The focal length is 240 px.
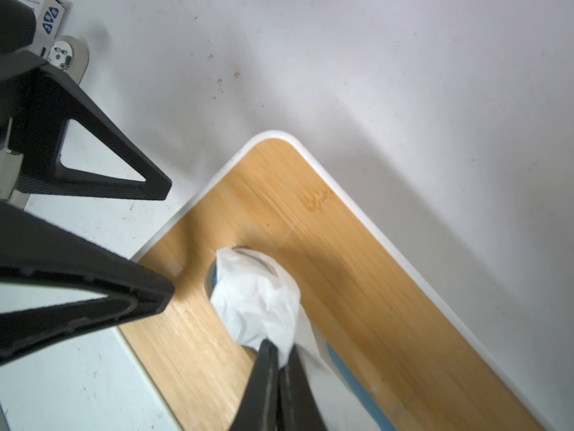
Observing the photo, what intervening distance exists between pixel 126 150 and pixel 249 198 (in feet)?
0.267

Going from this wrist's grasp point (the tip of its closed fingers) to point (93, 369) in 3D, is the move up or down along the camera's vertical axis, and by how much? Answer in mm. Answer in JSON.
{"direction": "down", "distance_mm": 64}

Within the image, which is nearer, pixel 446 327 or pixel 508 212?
pixel 446 327

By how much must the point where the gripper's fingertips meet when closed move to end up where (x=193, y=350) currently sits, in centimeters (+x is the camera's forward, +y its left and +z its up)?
(0.6, 3.5, -0.4)

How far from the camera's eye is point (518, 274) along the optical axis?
16.7 centimetres

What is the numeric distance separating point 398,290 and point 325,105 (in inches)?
5.36

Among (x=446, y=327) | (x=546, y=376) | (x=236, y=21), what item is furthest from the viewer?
(x=236, y=21)

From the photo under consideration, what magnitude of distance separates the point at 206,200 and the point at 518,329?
8.13 inches

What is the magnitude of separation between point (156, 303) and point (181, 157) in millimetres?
129

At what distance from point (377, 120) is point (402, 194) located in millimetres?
53

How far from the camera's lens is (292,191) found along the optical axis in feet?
0.345

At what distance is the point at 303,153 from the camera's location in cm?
10.6

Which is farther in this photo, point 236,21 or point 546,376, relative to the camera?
point 236,21

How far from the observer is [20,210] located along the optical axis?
57 millimetres

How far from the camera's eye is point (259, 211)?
107 millimetres

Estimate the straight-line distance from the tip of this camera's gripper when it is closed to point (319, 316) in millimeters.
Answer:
24

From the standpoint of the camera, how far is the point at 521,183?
17.1cm

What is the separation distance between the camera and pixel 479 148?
17.5 cm

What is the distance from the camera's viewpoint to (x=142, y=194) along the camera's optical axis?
14.6 cm

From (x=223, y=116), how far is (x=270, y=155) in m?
0.106

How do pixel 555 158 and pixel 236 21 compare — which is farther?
pixel 236 21

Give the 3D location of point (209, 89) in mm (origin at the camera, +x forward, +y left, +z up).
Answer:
(192, 64, 96)

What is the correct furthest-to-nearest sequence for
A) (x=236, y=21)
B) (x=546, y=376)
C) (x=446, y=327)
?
(x=236, y=21) → (x=546, y=376) → (x=446, y=327)

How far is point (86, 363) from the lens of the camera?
0.601 ft

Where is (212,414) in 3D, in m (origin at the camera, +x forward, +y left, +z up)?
(0.099, 0.031, -0.077)

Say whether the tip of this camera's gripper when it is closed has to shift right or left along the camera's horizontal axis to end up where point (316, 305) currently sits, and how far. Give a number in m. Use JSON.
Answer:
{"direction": "right", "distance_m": 0.018}

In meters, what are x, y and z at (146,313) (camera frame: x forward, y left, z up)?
(0.091, 0.055, -0.035)
